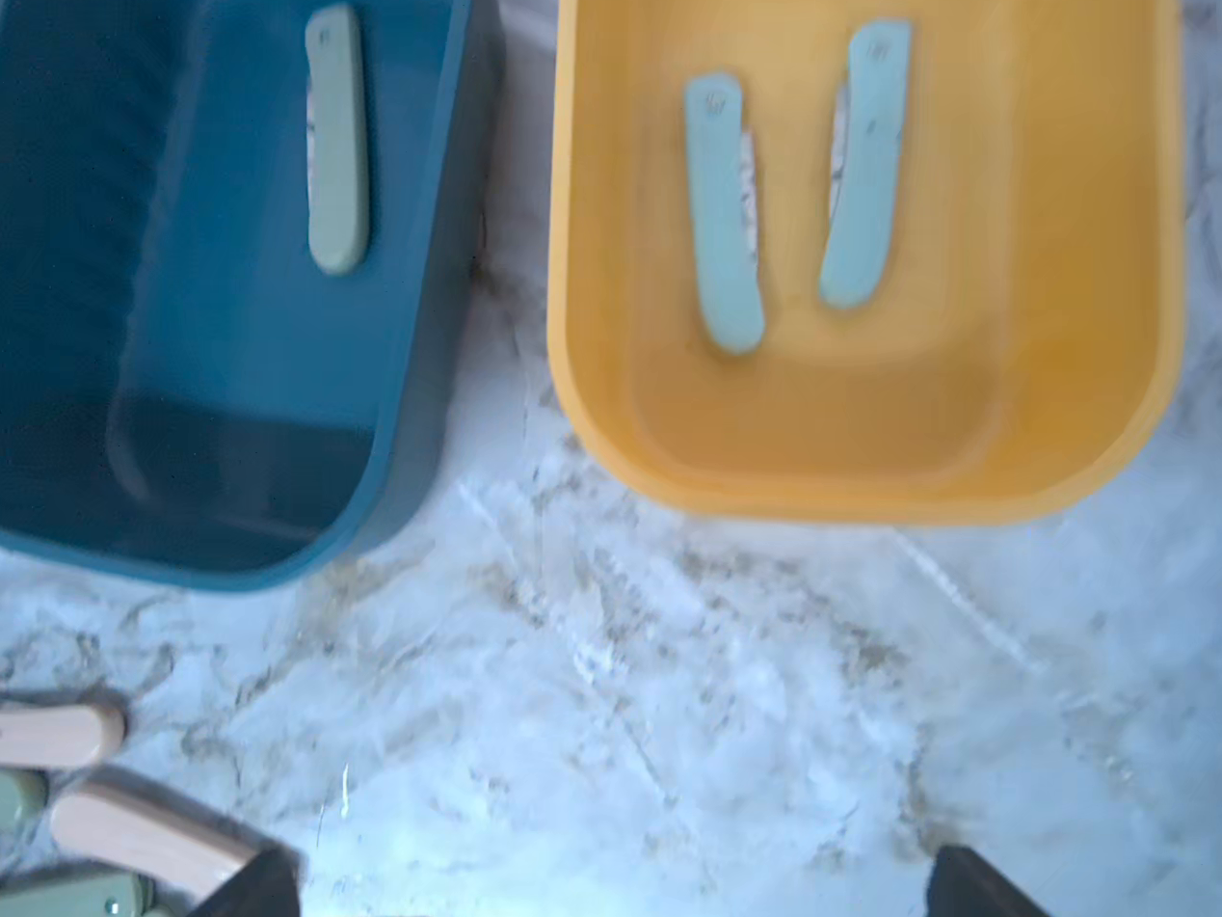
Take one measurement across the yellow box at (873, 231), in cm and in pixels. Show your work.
True span ≈ 16.3 cm
Edges: (552, 231), (1182, 231)
Apparent span = 1182 - 552 = 630 px
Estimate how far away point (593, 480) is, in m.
0.245
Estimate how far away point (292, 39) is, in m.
0.268
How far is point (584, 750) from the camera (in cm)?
23.8
